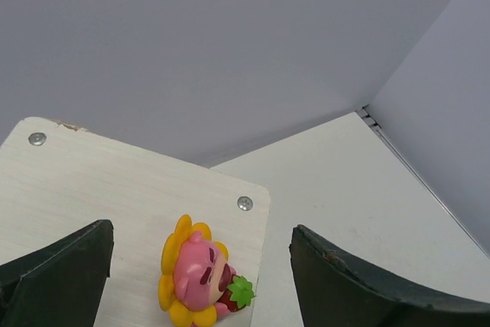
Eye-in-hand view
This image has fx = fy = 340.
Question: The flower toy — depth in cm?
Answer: 16.6 centimetres.

